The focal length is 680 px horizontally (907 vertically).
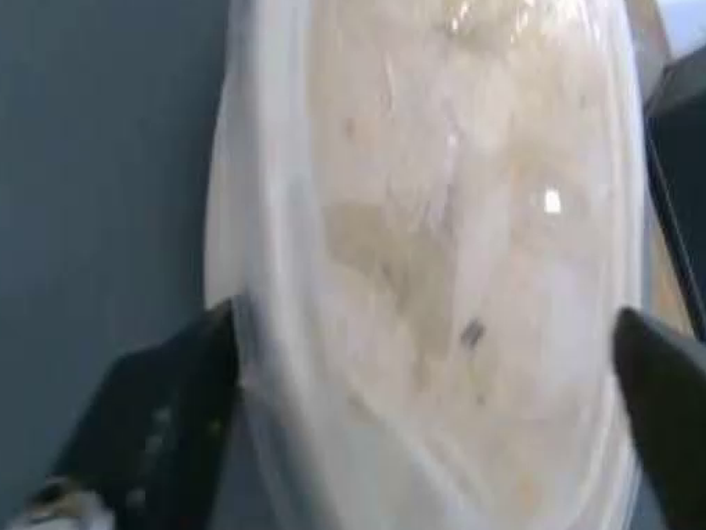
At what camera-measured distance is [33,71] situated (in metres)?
0.144

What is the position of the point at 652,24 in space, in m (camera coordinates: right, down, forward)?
(0.228, -0.137, 0.517)

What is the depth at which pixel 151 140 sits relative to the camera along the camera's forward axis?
0.529 feet

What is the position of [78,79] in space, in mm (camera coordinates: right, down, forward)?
(-60, -30, 151)

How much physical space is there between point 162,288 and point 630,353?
0.329 feet

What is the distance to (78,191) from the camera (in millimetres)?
145

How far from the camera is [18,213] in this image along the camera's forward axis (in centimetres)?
13.5

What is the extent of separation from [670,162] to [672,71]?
89 mm

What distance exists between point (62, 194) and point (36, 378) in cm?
3.0

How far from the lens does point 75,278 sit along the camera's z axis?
0.461 feet

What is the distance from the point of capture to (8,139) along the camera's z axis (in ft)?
0.451

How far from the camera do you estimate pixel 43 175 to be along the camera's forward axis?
0.461 feet

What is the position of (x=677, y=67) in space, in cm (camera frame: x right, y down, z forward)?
(22.9, -10.4, 47.7)

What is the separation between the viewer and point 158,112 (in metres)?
0.165

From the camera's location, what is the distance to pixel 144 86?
6.43 inches
